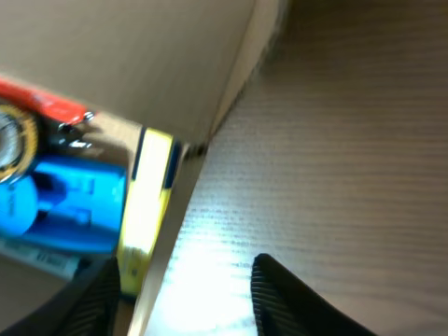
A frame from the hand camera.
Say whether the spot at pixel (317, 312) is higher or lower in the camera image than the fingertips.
lower

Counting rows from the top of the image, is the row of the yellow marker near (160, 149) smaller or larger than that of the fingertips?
smaller

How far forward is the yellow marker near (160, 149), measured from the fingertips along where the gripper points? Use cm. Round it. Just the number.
8

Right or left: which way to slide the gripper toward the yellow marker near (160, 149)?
left

